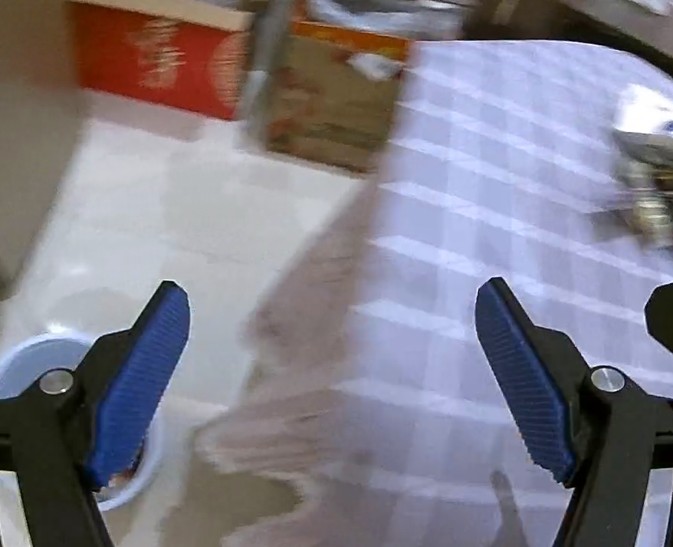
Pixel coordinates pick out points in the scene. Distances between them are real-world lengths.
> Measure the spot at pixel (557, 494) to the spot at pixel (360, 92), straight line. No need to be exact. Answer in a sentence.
The straight-line distance between the spot at pixel (557, 494) and the spot at pixel (360, 92) is 92 centimetres.
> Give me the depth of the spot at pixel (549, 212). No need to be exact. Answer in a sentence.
The range from the camera to the spot at pixel (549, 212) is 25 centimetres.
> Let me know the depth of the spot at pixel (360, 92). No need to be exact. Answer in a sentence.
The camera sees the spot at pixel (360, 92) at a depth of 96 centimetres.
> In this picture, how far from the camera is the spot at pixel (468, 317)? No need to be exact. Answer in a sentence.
The distance from the camera to the spot at pixel (468, 317) is 20 centimetres.
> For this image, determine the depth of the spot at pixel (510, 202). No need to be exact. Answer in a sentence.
From where the picture was taken, the spot at pixel (510, 202) is about 24 centimetres away.
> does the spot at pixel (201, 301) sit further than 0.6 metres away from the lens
Yes
